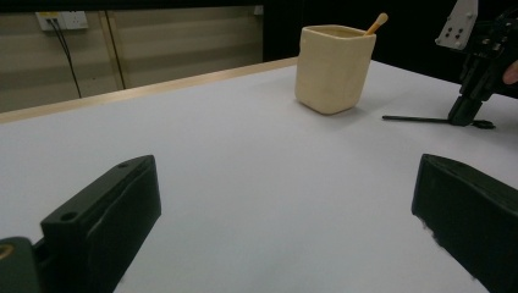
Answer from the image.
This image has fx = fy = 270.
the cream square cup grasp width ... 10.0 cm
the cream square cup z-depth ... 34.1 cm
